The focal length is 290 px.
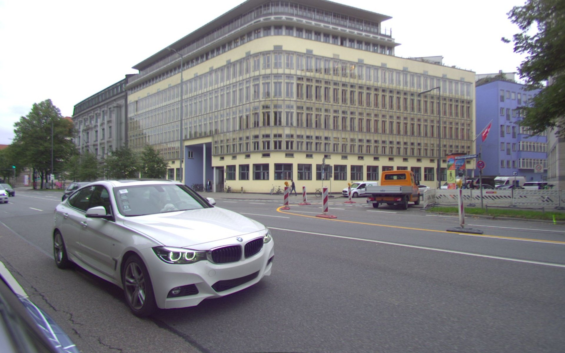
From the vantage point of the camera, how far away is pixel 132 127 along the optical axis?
5791 cm

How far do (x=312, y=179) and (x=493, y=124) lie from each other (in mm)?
35345

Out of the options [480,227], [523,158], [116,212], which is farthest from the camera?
[523,158]

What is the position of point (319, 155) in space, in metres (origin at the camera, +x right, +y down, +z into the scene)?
(5.09, -2.39, 36.04)

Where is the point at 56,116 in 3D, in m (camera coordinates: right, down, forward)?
(-50.82, -13.09, 67.37)

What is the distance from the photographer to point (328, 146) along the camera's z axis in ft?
119

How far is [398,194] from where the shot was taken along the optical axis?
645 inches

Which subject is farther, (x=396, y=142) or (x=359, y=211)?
(x=396, y=142)

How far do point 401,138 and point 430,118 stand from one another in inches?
236

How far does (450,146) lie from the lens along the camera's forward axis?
43.5 meters

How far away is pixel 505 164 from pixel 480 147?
457 cm

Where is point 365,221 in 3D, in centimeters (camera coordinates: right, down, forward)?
(341, 173, 1149)

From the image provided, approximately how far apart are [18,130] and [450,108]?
83.1 m

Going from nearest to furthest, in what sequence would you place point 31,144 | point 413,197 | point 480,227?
point 480,227 → point 413,197 → point 31,144

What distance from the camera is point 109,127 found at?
6571cm

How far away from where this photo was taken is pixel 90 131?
235 ft

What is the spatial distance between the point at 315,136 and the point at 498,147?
3373 cm

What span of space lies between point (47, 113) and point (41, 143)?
22.1 ft

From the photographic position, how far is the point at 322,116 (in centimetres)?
3630

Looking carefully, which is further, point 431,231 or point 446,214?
point 446,214

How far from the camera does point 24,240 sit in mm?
7557

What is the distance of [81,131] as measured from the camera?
7724 cm
